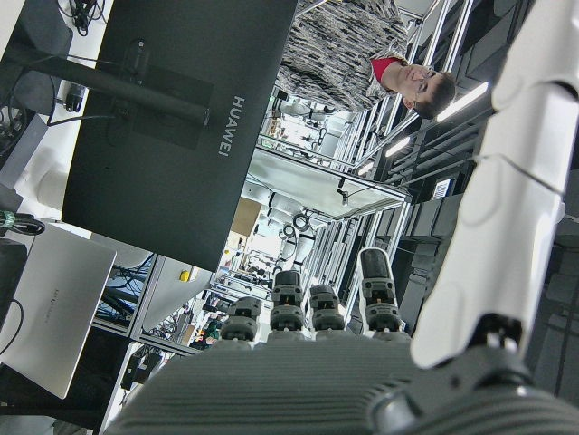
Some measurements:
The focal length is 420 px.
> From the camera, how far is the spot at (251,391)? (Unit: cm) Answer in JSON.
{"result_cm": 9.4}
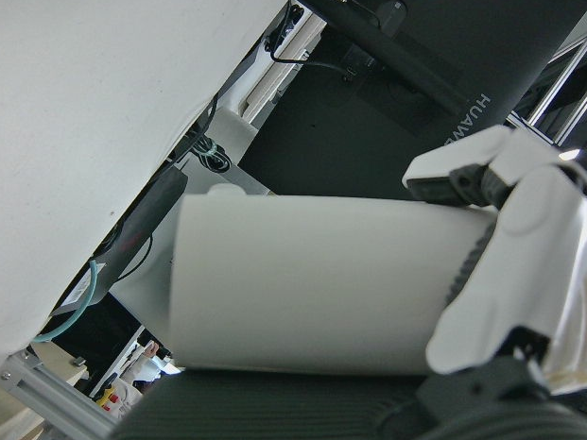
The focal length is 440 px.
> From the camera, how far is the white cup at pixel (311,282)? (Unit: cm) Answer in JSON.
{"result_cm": 10.0}
